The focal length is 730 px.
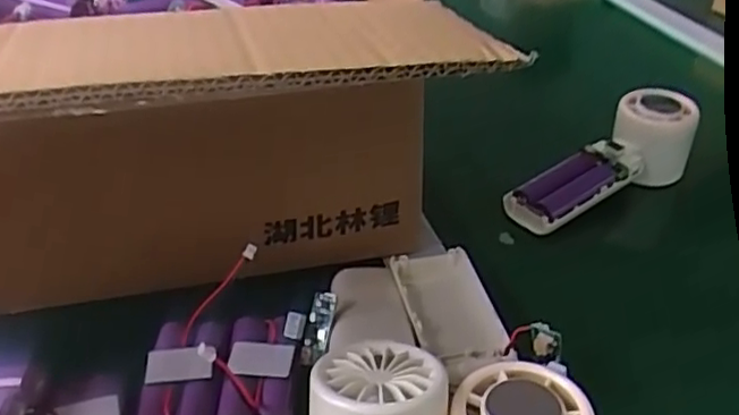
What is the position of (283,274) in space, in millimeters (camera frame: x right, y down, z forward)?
(-51, 40, 434)

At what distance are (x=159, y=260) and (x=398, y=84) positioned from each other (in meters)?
0.181

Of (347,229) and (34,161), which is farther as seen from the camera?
(347,229)

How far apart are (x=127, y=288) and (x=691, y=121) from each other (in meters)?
0.399

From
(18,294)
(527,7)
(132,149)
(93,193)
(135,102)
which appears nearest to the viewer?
(135,102)

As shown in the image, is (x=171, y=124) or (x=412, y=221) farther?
(x=412, y=221)

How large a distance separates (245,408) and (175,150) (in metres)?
0.123

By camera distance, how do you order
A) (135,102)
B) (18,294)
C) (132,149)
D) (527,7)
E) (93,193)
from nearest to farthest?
(135,102) < (132,149) < (93,193) < (18,294) < (527,7)

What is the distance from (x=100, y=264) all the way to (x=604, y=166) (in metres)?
0.339

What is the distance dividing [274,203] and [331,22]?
3.50 inches

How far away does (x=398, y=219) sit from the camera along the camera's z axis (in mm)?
434

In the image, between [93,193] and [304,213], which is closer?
[93,193]

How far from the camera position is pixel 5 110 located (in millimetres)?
233

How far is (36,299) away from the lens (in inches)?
15.43

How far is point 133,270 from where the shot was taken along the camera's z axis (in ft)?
1.263

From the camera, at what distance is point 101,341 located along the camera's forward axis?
1.396ft

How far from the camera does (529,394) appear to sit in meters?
0.292

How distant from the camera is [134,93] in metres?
0.237

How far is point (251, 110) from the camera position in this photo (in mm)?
258

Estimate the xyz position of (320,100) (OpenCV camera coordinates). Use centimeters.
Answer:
(-1.8, -3.8, 26.2)

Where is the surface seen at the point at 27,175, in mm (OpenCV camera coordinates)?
(-138, -13, 296)

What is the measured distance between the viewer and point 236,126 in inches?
10.58

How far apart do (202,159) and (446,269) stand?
6.73 inches
